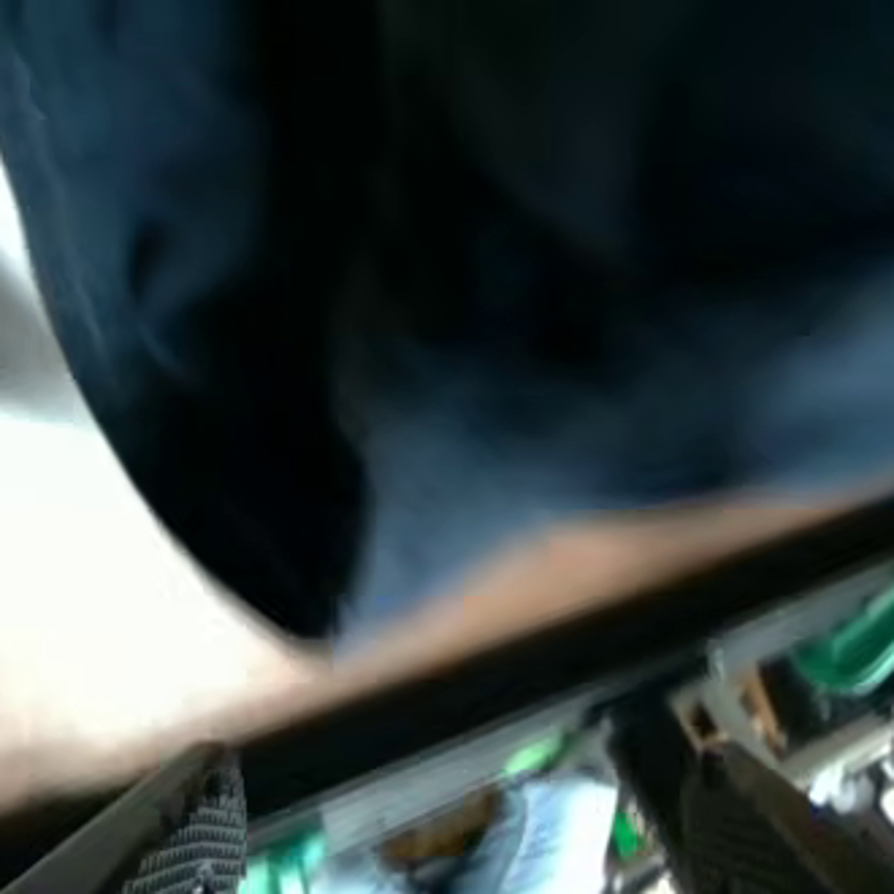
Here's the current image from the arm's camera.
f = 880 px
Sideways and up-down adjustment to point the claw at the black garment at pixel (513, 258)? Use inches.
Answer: Right 0.2 in, then up 1.9 in
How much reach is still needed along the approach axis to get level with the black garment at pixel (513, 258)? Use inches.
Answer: Approx. 1.4 in
